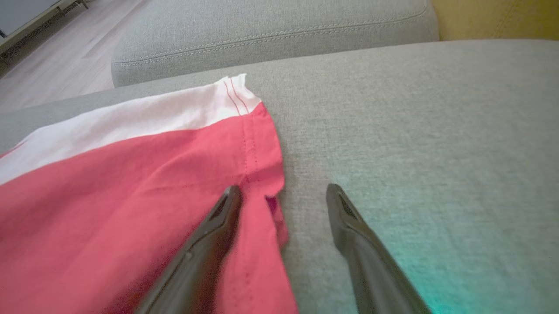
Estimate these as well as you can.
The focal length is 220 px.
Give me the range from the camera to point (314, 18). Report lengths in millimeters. 296 mm.
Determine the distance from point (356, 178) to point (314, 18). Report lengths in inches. 11.6 in.
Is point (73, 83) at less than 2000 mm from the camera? Yes.
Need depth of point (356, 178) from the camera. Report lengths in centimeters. 10.3 cm.
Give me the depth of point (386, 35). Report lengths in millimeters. 295 mm.
